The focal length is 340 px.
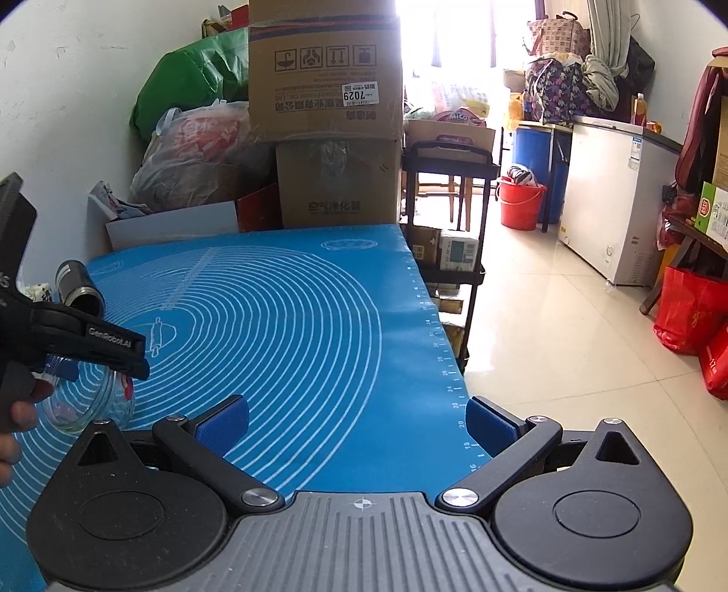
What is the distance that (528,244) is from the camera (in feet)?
6.05

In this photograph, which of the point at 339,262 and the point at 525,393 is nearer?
the point at 339,262

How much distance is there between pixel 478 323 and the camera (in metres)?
1.18

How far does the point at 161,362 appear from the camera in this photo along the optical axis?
11.79 inches

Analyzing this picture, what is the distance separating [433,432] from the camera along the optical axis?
233 mm

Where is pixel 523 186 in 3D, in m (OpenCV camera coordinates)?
(1.004, -0.845, 1.875)

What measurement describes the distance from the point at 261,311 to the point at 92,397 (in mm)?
216

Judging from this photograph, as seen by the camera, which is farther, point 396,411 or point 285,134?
point 285,134

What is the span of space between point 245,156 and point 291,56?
273 mm

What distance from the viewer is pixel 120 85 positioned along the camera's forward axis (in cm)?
55.2

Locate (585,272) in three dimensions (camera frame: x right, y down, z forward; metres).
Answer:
(1.183, -0.254, 1.537)

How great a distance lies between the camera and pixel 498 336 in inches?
43.88

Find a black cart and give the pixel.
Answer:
(448, 205)

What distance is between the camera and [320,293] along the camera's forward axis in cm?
40.6

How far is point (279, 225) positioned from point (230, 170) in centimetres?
17.4

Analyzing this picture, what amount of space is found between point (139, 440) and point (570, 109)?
2346mm

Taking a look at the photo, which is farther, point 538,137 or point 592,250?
point 538,137

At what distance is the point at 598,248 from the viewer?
150.8 cm
